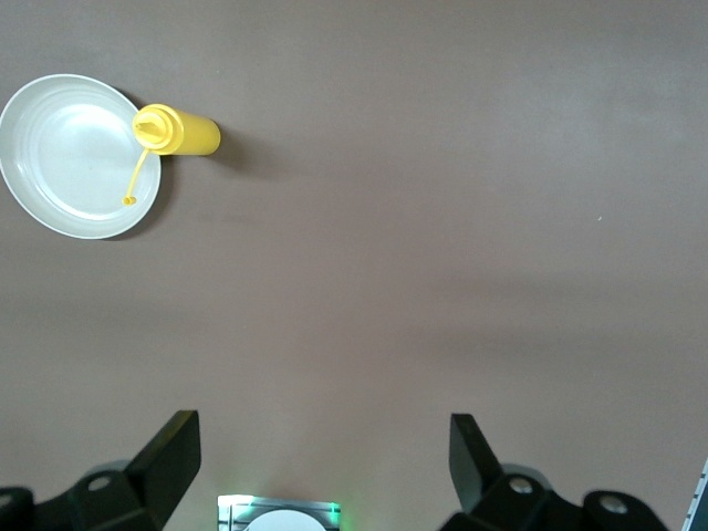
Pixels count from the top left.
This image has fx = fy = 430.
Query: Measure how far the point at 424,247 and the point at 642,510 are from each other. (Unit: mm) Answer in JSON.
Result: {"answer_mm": 499}
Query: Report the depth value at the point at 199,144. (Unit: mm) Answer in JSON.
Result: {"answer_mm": 478}
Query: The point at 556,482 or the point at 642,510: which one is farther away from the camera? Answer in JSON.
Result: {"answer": "point at 556,482"}
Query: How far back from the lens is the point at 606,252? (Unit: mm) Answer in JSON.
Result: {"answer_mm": 590}
